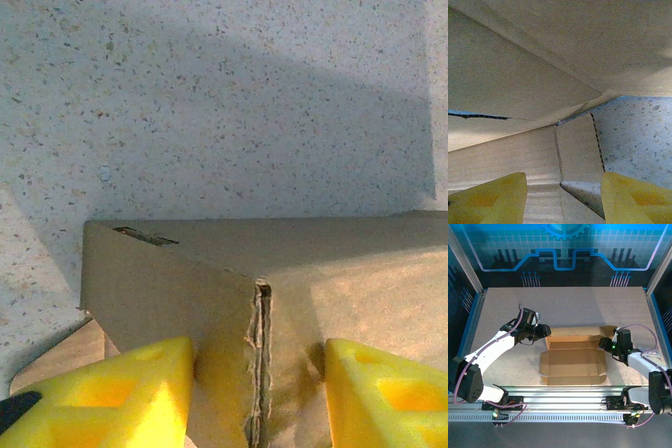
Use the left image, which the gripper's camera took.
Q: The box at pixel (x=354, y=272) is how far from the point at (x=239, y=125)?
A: about 0.181 metres
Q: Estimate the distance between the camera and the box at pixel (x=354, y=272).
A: about 0.097 metres
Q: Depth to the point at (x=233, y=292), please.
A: about 0.084 metres
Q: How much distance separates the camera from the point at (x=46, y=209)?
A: about 0.197 metres
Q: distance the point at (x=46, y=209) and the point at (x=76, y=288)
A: about 0.046 metres
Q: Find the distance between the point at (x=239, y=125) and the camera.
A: about 0.256 metres
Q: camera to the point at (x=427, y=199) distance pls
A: about 0.391 metres
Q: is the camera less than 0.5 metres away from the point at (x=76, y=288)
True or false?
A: true
